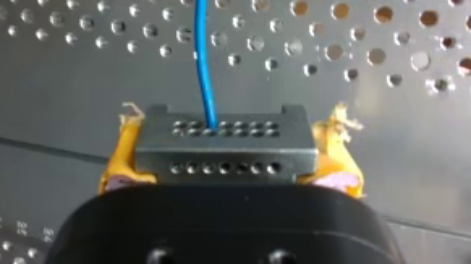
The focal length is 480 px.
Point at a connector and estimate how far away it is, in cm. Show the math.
Location: (222, 138)
Edge pixels: (136, 144), (314, 144)
Size in pixels = 314 - 136 = 178 px
Physical size ≈ 4.2 cm
Distance = focal length · physical size / size in pixels = 480 · 4.2 / 178 = 11.3 cm
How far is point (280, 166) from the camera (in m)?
0.113
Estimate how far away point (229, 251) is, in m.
0.074
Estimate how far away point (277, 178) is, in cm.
11.4
